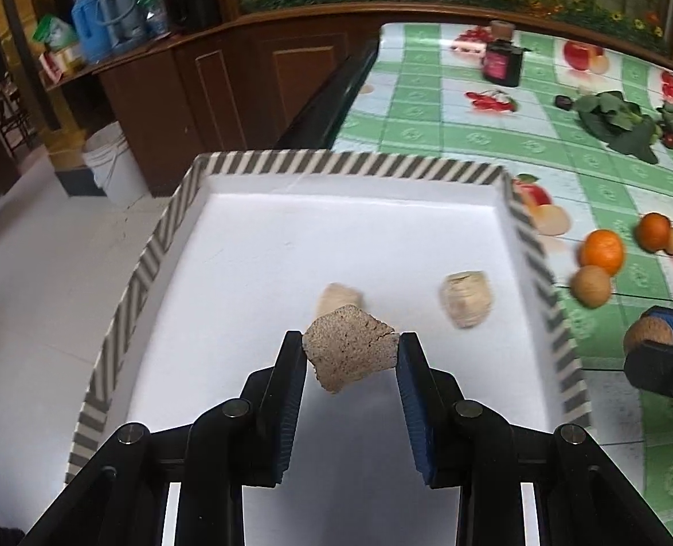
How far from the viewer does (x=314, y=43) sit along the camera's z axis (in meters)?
1.06

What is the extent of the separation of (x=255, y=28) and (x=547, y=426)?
136.3 centimetres

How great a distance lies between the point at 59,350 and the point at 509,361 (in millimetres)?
1511

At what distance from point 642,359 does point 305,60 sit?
52.37 inches

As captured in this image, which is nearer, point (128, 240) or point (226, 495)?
point (226, 495)

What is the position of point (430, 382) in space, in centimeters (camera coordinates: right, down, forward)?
(2.5, 3.0, 9.0)

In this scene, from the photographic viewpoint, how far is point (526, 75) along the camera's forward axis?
42.5 cm

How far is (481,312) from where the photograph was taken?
0.17m

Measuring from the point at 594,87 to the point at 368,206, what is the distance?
48.8 centimetres

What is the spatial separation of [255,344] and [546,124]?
1.244ft

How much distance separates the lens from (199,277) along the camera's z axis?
0.683 ft

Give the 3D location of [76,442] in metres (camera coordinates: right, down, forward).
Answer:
(-0.110, 0.073, 0.106)

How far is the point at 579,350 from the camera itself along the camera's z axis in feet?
0.55

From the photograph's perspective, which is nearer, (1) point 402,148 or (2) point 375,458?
(2) point 375,458

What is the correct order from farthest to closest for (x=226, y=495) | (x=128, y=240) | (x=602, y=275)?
(x=128, y=240) > (x=602, y=275) > (x=226, y=495)

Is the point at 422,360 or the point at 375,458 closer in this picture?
the point at 422,360

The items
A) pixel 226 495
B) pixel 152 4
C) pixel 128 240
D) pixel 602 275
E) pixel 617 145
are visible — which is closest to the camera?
pixel 226 495

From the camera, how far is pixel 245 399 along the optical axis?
0.09m

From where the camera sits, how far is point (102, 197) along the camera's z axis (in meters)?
1.65

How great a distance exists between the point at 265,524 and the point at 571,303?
214 millimetres

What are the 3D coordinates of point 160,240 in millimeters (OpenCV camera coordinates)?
(-103, -18, 188)

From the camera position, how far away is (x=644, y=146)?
0.918 feet

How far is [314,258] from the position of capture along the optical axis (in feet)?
0.71
